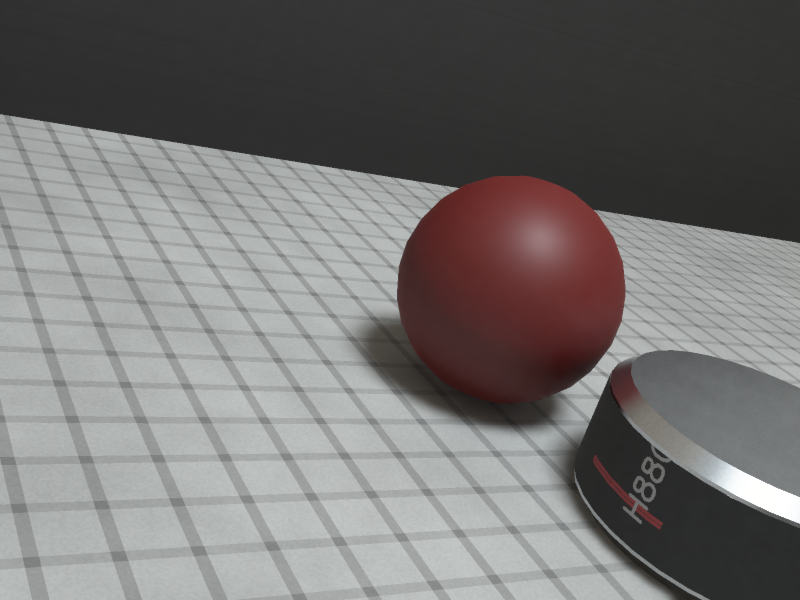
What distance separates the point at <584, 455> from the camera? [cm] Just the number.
25.6

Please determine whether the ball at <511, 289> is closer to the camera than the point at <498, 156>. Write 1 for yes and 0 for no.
1

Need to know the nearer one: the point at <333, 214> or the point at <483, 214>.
point at <483, 214>

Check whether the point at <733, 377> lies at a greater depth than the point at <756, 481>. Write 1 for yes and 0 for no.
1

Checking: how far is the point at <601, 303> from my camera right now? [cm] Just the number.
26.5

